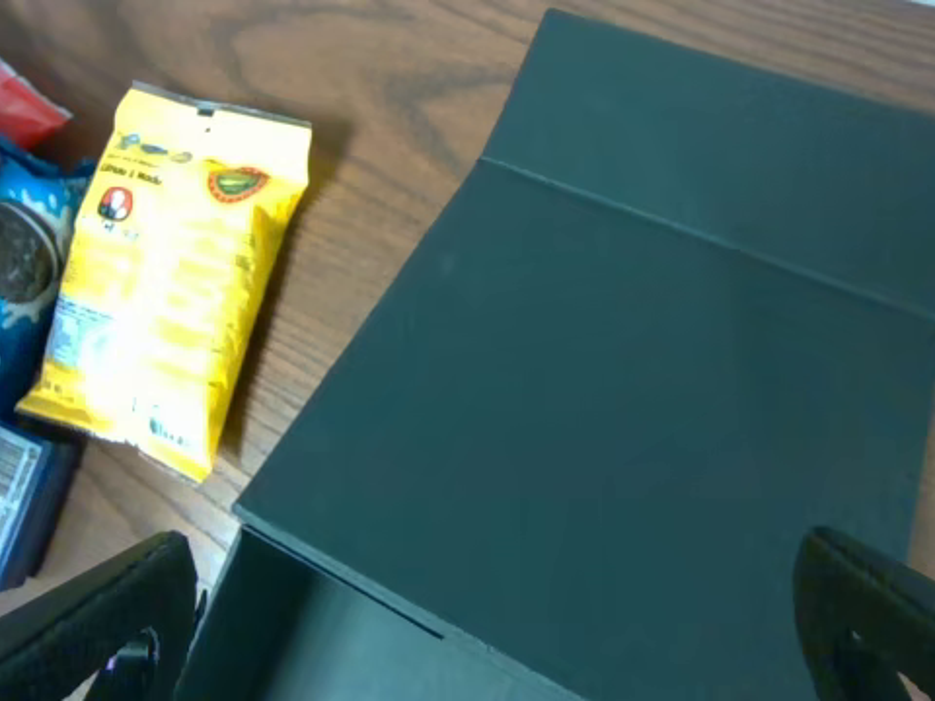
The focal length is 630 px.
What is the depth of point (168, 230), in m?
0.29
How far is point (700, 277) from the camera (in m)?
0.25
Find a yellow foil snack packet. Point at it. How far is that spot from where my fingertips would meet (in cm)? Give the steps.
Where the fingertips would meet: at (483, 579), depth ≈ 9.5 cm
Yellow foil snack packet: at (203, 168), depth ≈ 29.4 cm
Forward = object depth − fingertip depth = 29.4 − 9.5 = 19.9 cm
Right of the fingertips ≈ -13.1 cm
Down from the fingertips ≈ -11.8 cm
Straight-line distance = √(forward² + right² + down²) = √(19.9² + (-13.1)² + (-11.8)²) = 26.6 cm
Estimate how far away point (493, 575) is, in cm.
19.2
